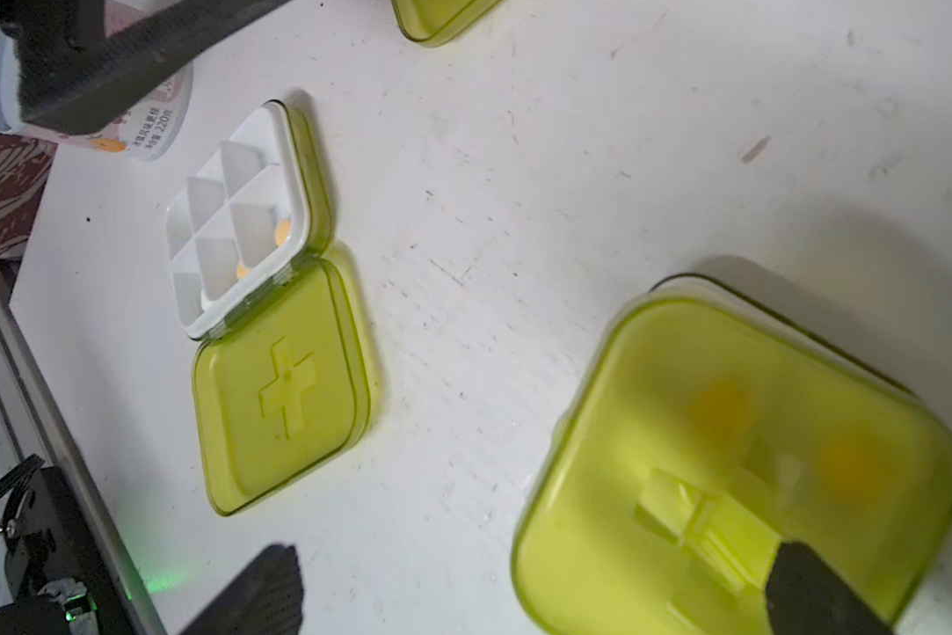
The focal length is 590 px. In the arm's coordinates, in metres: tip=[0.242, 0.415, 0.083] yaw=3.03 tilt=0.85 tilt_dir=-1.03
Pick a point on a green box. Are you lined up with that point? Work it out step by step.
Green box: pixel (736, 503)
Where the gripper would land if lowered straight down: (690, 494)
Offset right in the picture ≈ 0.018 m
Offset up in the picture ≈ 0.004 m
Picture right, in the arm's axes = (cos(yaw), sin(yaw)) = (cos(3.03), sin(3.03)) = (-0.994, 0.111)
Picture up, in the arm's axes = (-sin(yaw), cos(yaw)) = (-0.111, -0.994)
Move = offset right · picture right + offset up · picture up = 0.018 · (-0.994, 0.111) + 0.004 · (-0.111, -0.994) = (-0.018, -0.002) m
Goal = tip + move = (0.242, 0.415) + (-0.018, -0.002) = (0.224, 0.413) m
Distance to move = √((-0.018)² + (-0.002)²) = 0.018 m
Lined up (within 0.02 m)? 0.018 < 0.02, so yes
